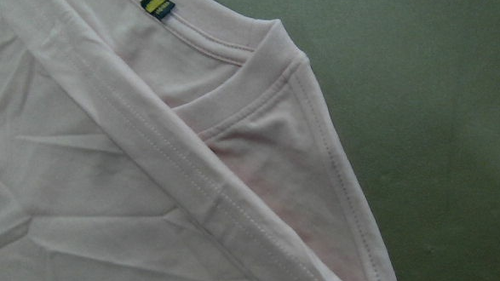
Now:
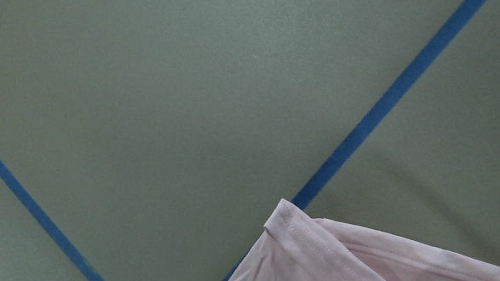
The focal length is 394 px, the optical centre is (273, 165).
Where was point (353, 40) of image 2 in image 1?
out of view
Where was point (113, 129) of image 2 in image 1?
out of view
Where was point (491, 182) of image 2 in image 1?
out of view
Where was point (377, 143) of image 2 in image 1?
out of view
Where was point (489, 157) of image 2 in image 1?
out of view
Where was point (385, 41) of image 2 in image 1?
out of view
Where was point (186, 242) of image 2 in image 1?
out of view
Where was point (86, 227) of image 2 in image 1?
out of view
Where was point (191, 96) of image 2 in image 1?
out of view
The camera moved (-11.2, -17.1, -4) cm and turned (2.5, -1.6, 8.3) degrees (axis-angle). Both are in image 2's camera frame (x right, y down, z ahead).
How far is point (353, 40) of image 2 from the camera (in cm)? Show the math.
Match in image 1: out of view, so can't triangulate
Depth by eye ≈ 25.7 cm
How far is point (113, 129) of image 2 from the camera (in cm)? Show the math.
Match in image 1: out of view, so can't triangulate
Depth by eye ≈ 30.2 cm
